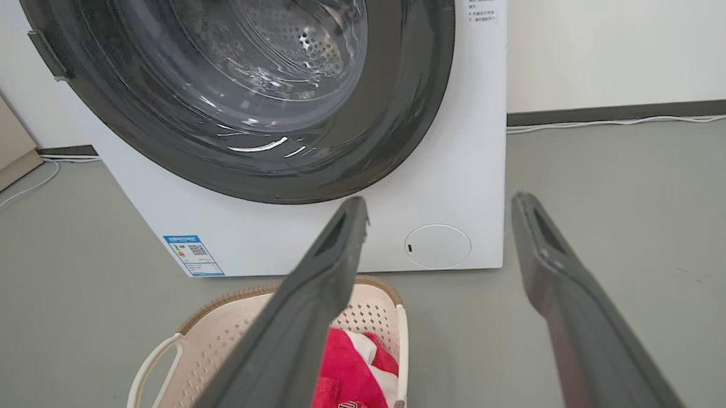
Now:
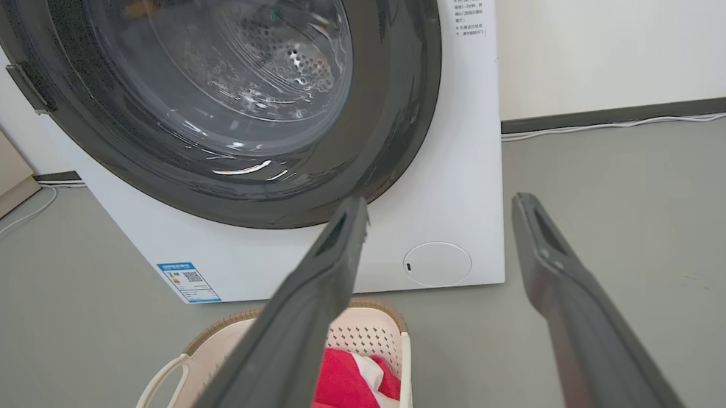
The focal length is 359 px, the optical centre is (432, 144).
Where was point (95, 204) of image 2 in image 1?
[98, 178]
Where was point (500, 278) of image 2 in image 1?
[498, 262]
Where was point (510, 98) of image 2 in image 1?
[515, 89]
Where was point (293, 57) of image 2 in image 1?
[302, 40]
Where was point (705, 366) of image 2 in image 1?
[692, 354]
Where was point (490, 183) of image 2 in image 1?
[493, 169]
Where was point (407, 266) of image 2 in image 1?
[409, 247]
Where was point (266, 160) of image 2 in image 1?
[282, 137]
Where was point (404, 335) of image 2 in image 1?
[400, 310]
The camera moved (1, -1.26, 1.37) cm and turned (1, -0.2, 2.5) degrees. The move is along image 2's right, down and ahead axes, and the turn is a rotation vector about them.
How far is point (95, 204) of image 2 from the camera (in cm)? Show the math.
Same point in image 1: (98, 178)
Lens distortion: too large to triangulate
Depth by eye ≈ 102.4 cm
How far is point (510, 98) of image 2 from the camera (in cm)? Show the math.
Same point in image 1: (515, 89)
Lens distortion: small
With the camera's turn undone = (515, 89) rotated by (-1, 0.2, -2.5) degrees = (514, 92)
Parallax in y = 92 − 98 = -6 px, too small to triangulate
Depth by eye ≈ 93.3 cm
